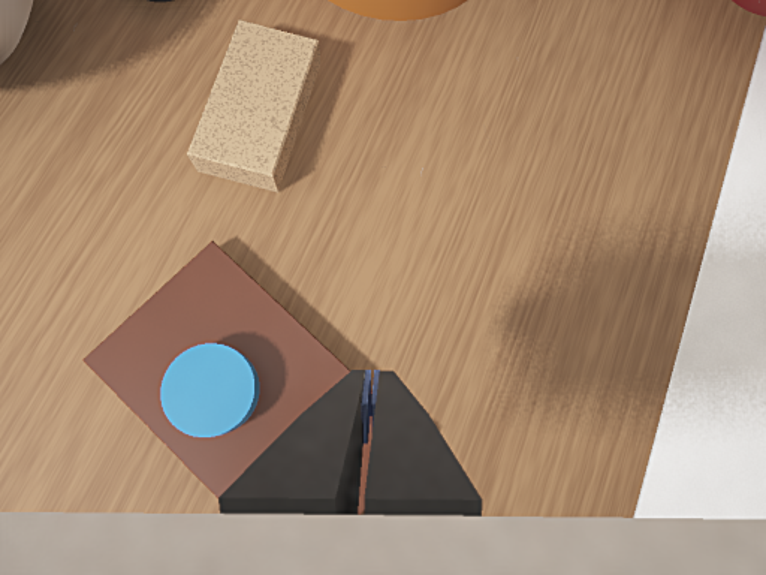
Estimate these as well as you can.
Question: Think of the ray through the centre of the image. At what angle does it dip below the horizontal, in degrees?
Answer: ~76 degrees.

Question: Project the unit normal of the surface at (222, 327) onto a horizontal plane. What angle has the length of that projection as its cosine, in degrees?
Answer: ~90 degrees.

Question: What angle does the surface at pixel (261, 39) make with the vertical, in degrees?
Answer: ~90 degrees.

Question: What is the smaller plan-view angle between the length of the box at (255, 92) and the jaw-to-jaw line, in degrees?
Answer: ~76 degrees.

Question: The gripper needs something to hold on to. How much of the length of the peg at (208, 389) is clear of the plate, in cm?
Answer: ~1.1cm.

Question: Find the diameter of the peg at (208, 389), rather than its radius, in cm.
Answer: ~3.3cm.

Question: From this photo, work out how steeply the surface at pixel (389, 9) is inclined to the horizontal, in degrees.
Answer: ~90 degrees.

